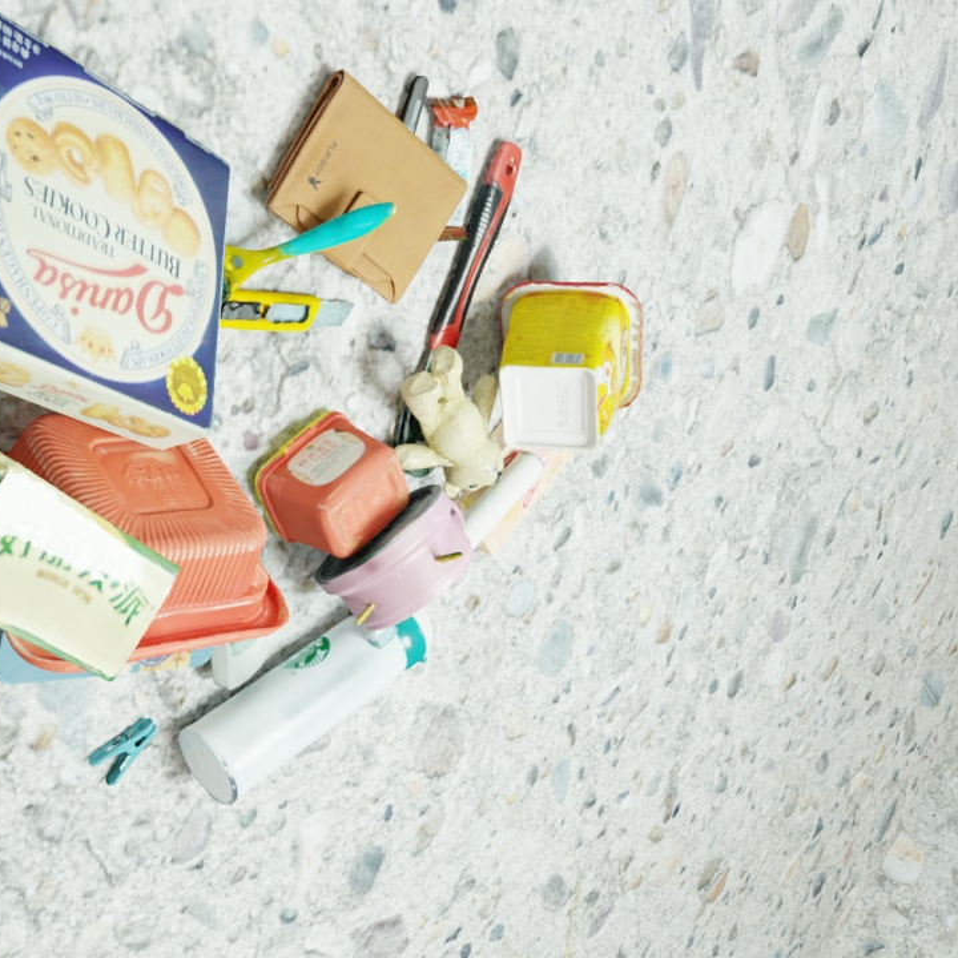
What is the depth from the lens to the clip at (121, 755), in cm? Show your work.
Opposite edges: (92, 765), (149, 717)
Physical span across the view: about 5.3 cm
Apparent span = sqrt((149 - 92)^2 + (765 - 717)^2) = 75 px
Focal length: about 1220 px
Distance = focal length * physical span / apparent span = 1220 * 5.3 / 75 = 86.2 cm
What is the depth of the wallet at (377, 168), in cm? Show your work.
Opposite edges: (294, 137), (442, 237)
Physical span across the view: about 12.2 cm
Apparent span = sqrt((442 - 294)^2 + (237 - 137)^2) = 179 px
Distance = focal length * physical span / apparent span = 1220 * 12.2 / 179 = 83.2 cm
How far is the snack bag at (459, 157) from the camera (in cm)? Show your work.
Opposite edges: (454, 96), (456, 241)
Physical span across the view: about 10.7 cm
Apparent span = sqrt((456 - 454)^2 + (241 - 96)^2) = 145 px
Distance = focal length * physical span / apparent span = 1220 * 10.7 / 145 = 90.0 cm
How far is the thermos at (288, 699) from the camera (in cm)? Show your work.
Opposite edges: (193, 777), (425, 617)
Physical span across the view: about 22.2 cm
Apparent span = sqrt((425 - 193)^2 + (777 - 617)^2) = 282 px
Distance = focal length * physical span / apparent span = 1220 * 22.2 / 282 = 96.0 cm
